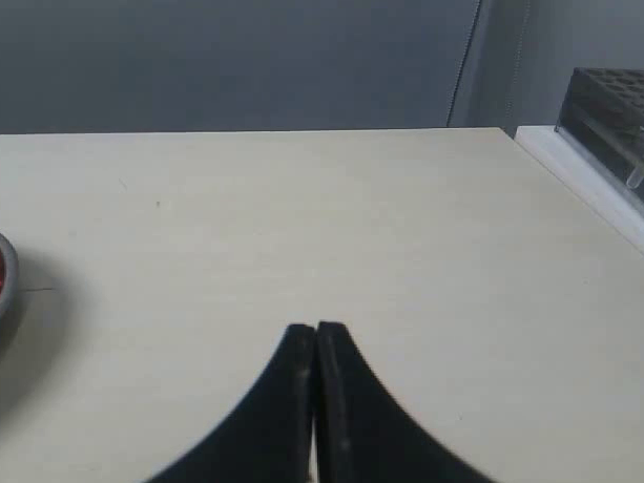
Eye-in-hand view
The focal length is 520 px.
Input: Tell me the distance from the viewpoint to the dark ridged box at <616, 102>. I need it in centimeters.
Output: 55
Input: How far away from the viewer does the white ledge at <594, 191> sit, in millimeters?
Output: 554
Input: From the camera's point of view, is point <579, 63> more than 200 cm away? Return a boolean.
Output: false
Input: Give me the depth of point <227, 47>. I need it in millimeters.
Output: 851
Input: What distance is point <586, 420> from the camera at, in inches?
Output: 13
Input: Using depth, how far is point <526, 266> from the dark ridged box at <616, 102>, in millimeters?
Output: 237
